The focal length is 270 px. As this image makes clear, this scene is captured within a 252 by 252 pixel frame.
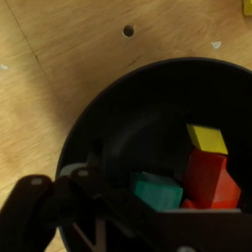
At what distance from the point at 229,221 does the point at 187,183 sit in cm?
13.3

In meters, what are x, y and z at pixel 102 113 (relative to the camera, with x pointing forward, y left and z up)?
(0.196, 0.017, 0.009)

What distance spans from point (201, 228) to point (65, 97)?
6.72 inches

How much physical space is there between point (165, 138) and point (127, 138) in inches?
1.29

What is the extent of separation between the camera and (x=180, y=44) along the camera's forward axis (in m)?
0.230

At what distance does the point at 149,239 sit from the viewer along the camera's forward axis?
0.072 meters

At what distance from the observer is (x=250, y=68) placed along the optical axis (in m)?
0.233

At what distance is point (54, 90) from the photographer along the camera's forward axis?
228mm

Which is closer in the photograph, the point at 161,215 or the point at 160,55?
the point at 161,215

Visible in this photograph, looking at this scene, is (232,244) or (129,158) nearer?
(232,244)

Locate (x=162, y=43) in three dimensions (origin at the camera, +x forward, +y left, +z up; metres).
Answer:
(0.229, -0.031, 0.071)

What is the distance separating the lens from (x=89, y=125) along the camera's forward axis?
18.8 centimetres

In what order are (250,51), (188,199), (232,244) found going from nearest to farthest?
1. (232,244)
2. (188,199)
3. (250,51)

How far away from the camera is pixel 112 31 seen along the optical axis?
227 mm

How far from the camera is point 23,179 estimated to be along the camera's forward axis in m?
0.109

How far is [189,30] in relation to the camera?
23.0cm
